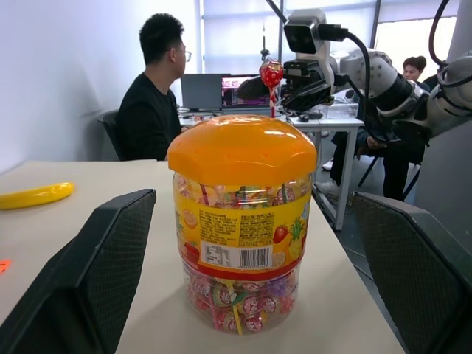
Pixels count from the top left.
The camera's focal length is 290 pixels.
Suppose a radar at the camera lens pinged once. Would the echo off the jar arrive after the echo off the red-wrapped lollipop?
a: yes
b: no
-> b
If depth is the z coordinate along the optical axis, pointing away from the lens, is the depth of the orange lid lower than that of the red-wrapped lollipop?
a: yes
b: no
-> a
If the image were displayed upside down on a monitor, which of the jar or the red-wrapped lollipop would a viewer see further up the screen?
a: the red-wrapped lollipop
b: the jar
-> b
